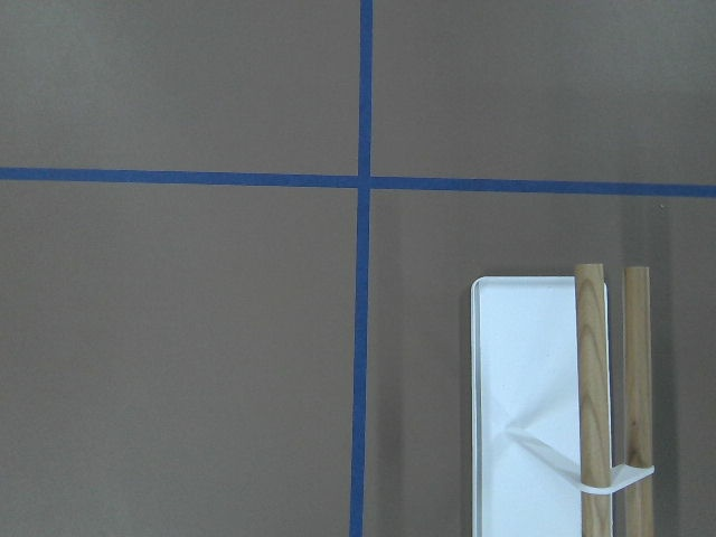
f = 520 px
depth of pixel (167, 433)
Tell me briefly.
Looks like 40.1cm.

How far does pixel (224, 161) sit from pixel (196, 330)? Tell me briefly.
My estimate is 13.6cm.

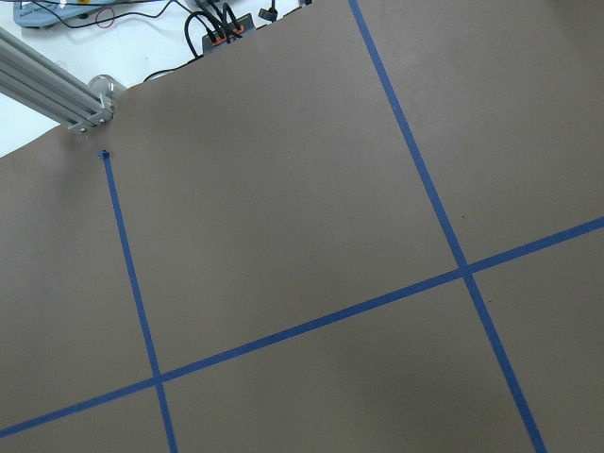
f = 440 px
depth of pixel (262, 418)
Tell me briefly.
Looks like 50.5cm.

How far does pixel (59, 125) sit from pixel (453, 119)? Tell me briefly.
My estimate is 56.9cm.

